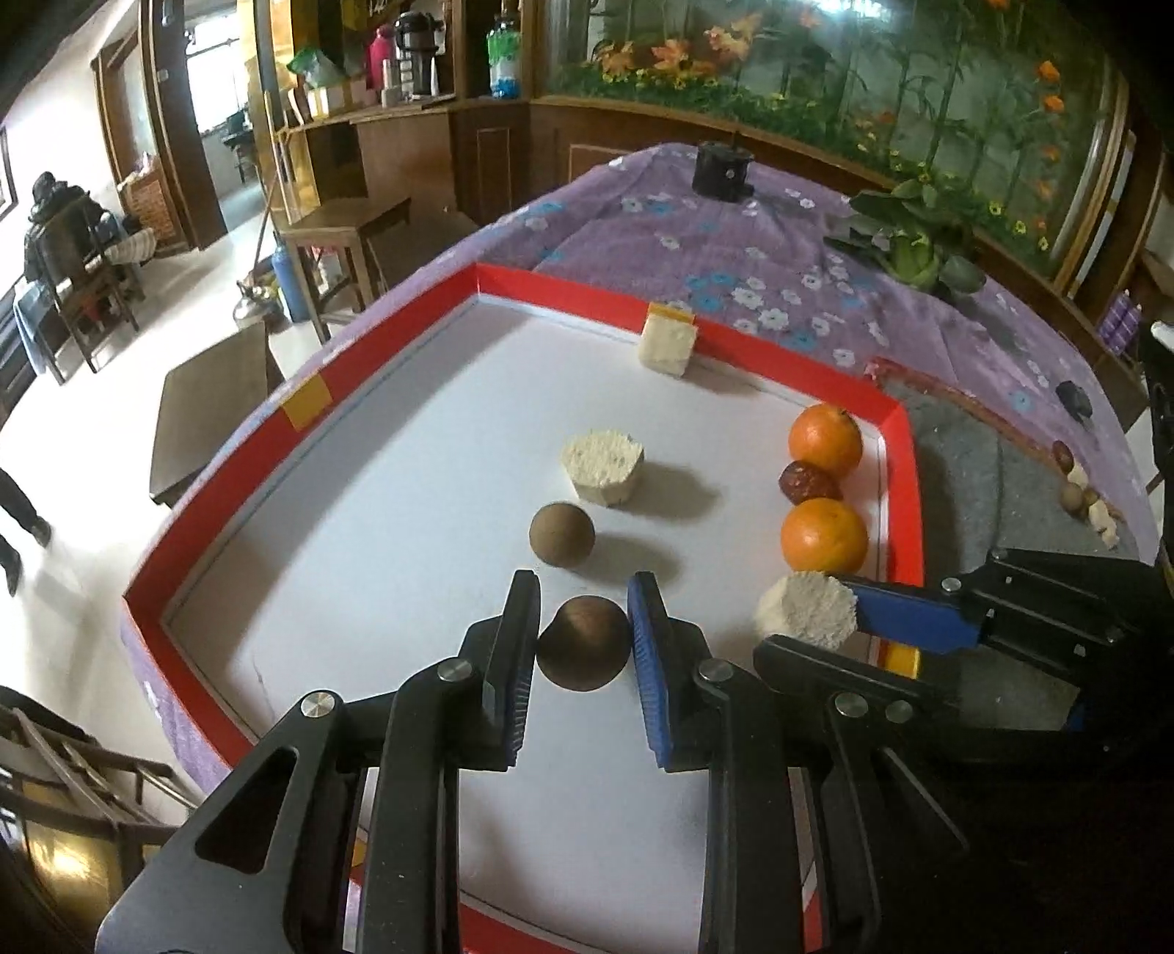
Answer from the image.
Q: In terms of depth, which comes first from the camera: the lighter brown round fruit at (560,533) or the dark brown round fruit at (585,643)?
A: the dark brown round fruit
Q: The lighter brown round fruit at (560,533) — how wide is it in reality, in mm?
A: about 21mm
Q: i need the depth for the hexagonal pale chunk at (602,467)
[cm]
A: about 15.9cm
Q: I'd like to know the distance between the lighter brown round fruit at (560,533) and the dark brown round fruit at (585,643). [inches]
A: about 1.6in
